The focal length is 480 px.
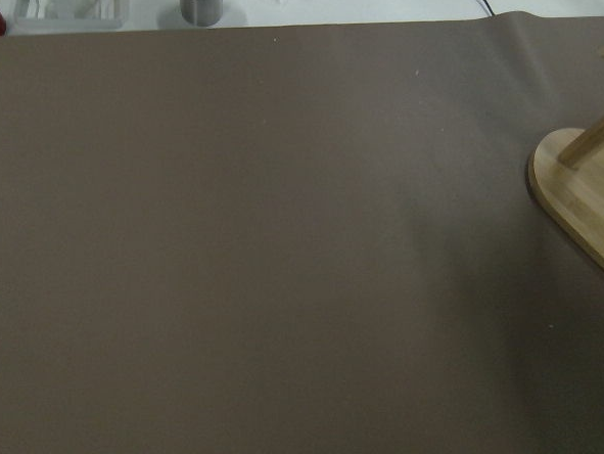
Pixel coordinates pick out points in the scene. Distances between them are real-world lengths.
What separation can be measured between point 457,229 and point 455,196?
0.04 meters

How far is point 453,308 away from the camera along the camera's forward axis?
419 mm

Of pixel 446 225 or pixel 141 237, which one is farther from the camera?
pixel 446 225

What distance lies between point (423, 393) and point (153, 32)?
437 millimetres

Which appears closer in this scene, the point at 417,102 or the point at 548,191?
the point at 548,191

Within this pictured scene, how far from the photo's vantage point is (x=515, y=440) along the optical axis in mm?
381

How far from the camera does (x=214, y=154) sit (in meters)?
0.45

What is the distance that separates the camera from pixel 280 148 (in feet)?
1.51

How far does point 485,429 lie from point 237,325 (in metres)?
0.22

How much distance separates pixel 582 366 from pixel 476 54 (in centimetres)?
35.3

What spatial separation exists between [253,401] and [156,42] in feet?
1.21

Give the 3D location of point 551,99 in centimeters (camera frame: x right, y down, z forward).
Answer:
(28.4, -14.5, 54.4)

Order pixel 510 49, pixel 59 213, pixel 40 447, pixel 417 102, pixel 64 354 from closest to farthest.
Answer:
1. pixel 40 447
2. pixel 64 354
3. pixel 59 213
4. pixel 417 102
5. pixel 510 49

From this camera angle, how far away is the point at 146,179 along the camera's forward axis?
1.394 ft

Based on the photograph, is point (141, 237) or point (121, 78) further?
point (121, 78)

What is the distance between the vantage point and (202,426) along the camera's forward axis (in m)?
0.35

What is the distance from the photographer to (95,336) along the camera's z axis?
0.36 m

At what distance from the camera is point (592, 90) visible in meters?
0.56

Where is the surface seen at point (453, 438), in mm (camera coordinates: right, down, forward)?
(119, 166, 374)

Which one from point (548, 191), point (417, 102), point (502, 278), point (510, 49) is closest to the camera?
point (502, 278)

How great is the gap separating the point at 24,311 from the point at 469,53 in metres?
0.52

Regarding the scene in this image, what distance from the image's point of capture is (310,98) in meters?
0.49

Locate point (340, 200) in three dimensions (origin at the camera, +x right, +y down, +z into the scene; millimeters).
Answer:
(36, -24, 446)
